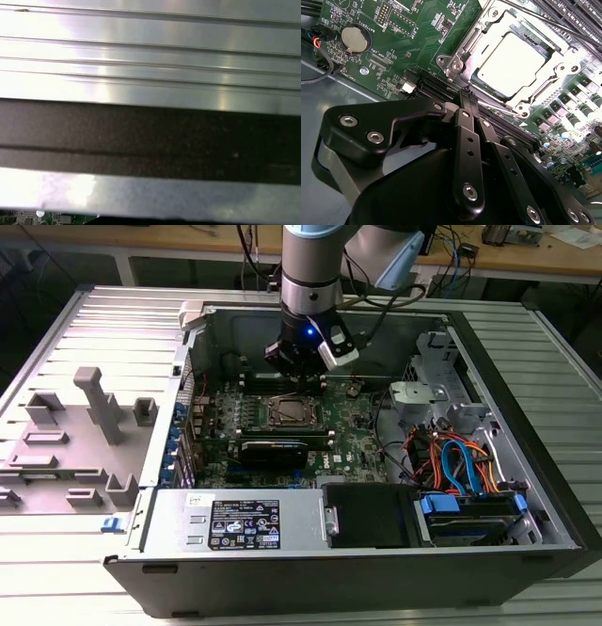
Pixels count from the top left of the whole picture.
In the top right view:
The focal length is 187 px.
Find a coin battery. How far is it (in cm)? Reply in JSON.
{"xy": [355, 39], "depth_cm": 14.3}
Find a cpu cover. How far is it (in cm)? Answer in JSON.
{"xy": [474, 42], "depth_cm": 13.9}
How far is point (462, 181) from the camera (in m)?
0.066
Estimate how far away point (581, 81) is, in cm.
15.8
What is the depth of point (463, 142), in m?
0.088
